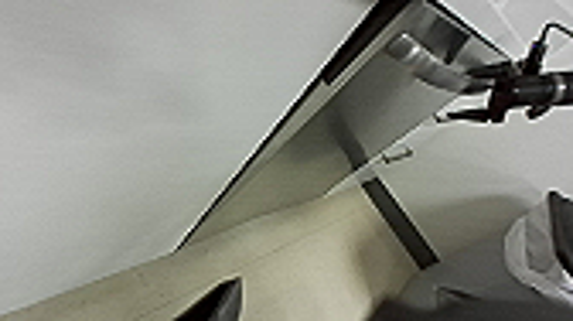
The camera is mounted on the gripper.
The spot at (x=373, y=210) is at a depth of 160 centimetres.
Measured in 3D, the distance from the spot at (x=134, y=46) to the spot at (x=366, y=46) is 26 centimetres.
Relative to the camera, the spot at (x=366, y=46) sits at a depth of 37 centimetres.
Measured from the camera, the spot at (x=431, y=227) is 146 centimetres away.
Taking depth into account, the spot at (x=346, y=210) and the spot at (x=431, y=227) are 41 centimetres apart.
In this photo, of the spot at (x=380, y=281) and the spot at (x=134, y=46), the one closer to the camera is the spot at (x=134, y=46).
Ranking the spot at (x=376, y=22) and the spot at (x=346, y=210) by depth, the farther comes out as the spot at (x=346, y=210).
The distance of the spot at (x=380, y=281) from the spot at (x=373, y=210) is about 39 centimetres.
